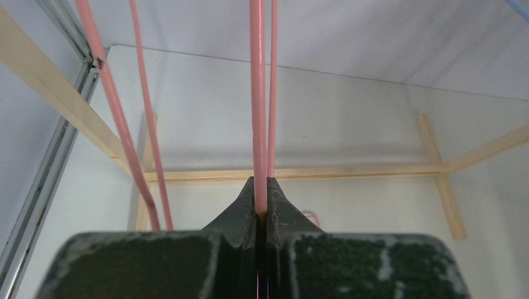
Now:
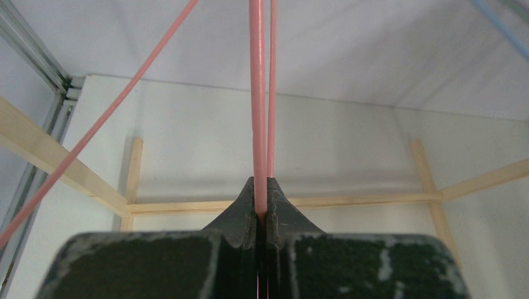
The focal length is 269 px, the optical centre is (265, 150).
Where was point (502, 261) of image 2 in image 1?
[506, 234]
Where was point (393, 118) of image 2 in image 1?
[403, 94]
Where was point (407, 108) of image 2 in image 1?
[417, 85]
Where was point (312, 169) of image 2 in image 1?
[320, 139]
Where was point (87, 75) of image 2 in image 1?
[111, 45]
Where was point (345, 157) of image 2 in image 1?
[353, 129]
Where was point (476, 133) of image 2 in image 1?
[487, 112]
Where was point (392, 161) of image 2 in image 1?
[399, 135]
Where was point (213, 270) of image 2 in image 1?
on the gripper
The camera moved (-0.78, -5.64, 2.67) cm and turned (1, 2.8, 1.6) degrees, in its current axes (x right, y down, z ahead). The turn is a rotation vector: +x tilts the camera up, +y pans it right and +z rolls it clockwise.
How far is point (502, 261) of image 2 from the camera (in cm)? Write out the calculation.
Same point in image 1: (506, 234)
Lens distortion: small
Corrected for the turn = (506, 234) rotated by (-1, -2.8, -1.6) degrees = (487, 229)
Shift in y = 229 - 261 = -32 px
Pixels from centre = 229 - 150 = 79 px
Depth = (focal length * move down - pixels from centre * move ahead) / shift = (269 * (-5.64) - 79 * 2.67) / (-32) = (-1517.16 - 210.93) / (-32) = -1728.09 / (-32) = 54.0 cm
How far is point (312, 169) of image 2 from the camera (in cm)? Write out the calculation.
Same point in image 1: (320, 139)
Lens distortion: small
Corrected for the turn = (320, 139) rotated by (-1, -2.8, -1.6) degrees = (306, 142)
Shift in y = 142 - 169 = -27 px
Pixels from centre = 142 - 150 = -8 px
Depth = (focal length * move down - pixels from centre * move ahead) / shift = (269 * (-5.64) - (-8) * 2.67) / (-27) = (-1517.16 - (-21.36)) / (-27) = -1495.8 / (-27) = 55.4 cm
